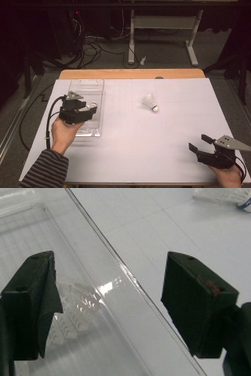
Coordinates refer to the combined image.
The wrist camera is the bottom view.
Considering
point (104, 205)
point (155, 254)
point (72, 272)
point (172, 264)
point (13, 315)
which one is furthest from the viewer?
point (104, 205)

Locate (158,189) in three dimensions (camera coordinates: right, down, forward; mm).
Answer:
(42, -122, 324)

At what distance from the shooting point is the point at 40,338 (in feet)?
0.272

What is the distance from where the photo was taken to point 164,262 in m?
0.265

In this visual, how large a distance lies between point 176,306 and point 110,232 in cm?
18.7

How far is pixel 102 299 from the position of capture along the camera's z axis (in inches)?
9.04

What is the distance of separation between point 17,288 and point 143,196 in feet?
0.885

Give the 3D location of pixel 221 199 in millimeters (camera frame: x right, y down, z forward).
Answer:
(121, -105, 319)

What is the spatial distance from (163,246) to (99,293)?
0.095 m

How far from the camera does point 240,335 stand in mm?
77

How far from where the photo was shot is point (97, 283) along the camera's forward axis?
238 millimetres

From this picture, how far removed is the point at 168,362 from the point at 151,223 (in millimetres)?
161

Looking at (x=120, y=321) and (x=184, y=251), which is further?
(x=184, y=251)

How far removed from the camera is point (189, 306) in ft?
0.311

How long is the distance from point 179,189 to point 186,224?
0.063 m

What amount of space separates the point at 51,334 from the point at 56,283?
0.053 m

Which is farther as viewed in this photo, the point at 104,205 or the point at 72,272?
the point at 104,205

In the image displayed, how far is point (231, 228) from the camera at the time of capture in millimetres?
308

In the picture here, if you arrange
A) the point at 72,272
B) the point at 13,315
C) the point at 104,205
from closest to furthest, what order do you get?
the point at 13,315
the point at 72,272
the point at 104,205

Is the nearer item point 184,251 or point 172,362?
point 172,362

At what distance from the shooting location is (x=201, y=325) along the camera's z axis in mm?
88

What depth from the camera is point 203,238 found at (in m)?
0.292

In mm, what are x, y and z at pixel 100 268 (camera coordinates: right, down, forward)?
(-26, -14, 247)
